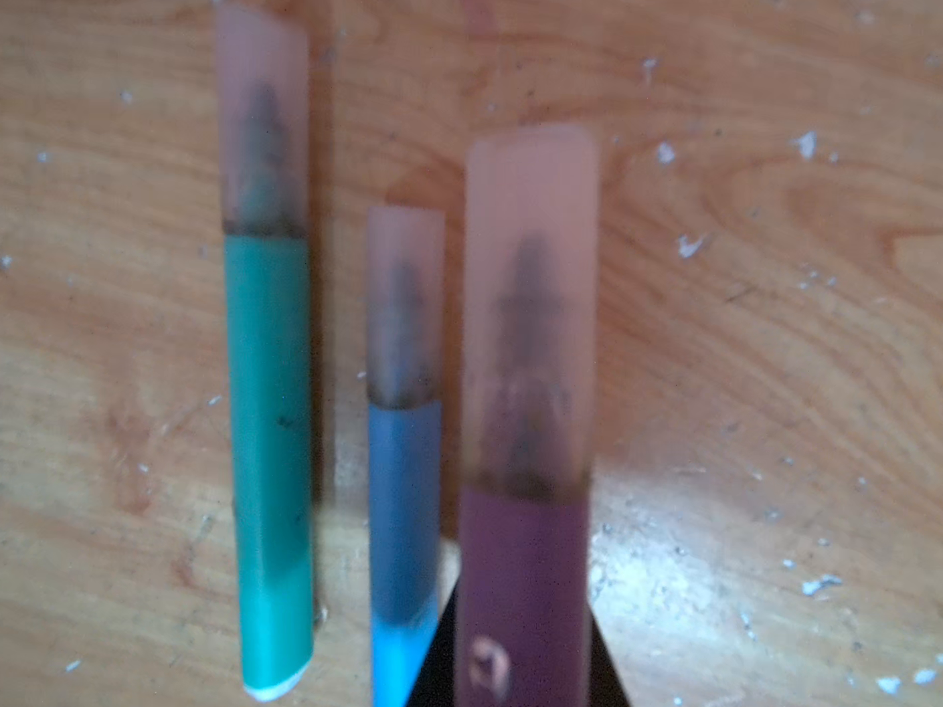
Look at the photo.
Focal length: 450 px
1. Suppose the image is a map with north at the bottom. Is the blue pen near (404, 410) north of the green pen near (262, 47)?
yes
2. Using the usual image convention with the origin at the top-left corner, which has a smaller row index: the blue pen near (404, 410) or the green pen near (262, 47)?
the green pen
3. Would pulling the blue pen near (404, 410) toward the green pen near (262, 47) mean dragging it to the right in the image?
no
4. Suppose a hand passes sideways just in front of the lens, blocking the blue pen near (404, 410) earlier than the green pen near (262, 47). From which side, right or left, did it enter?
right
